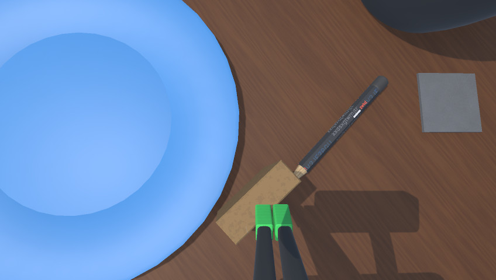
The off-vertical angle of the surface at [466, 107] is 90 deg.
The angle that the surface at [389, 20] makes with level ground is 68 deg.
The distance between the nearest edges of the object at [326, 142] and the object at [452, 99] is 3 cm.
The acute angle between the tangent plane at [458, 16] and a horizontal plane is 80 deg.
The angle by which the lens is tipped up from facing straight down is 9 deg.
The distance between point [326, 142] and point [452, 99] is 12 cm.
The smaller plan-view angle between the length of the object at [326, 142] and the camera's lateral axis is 47 deg.
